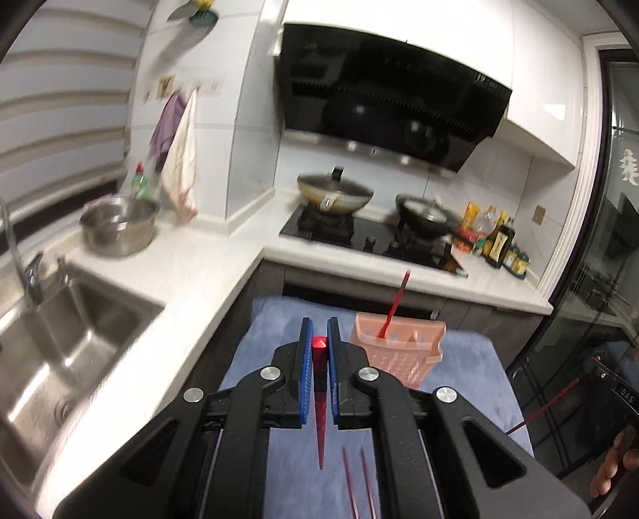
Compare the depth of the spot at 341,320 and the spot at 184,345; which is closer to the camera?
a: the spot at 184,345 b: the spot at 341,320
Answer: a
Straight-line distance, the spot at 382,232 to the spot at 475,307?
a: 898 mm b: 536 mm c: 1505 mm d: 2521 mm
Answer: b
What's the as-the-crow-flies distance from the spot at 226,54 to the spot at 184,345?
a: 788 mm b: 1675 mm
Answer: a
